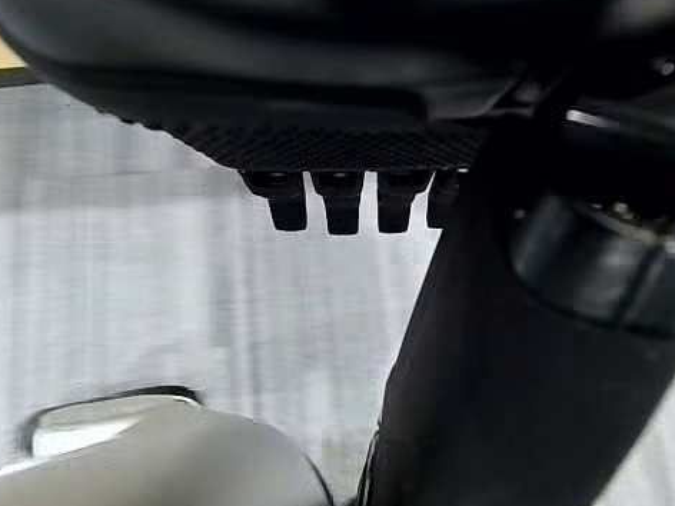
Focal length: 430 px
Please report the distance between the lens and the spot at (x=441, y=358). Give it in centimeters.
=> Depth: 6.1 centimeters.
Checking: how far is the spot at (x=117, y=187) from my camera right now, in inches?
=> The depth is 27.3 inches.
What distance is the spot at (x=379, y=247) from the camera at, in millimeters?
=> Depth: 664 millimeters.
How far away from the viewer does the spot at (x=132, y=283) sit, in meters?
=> 0.655 meters or so.
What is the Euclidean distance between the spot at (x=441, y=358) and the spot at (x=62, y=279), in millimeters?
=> Somewhere around 726 millimeters.
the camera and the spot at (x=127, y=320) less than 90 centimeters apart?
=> yes
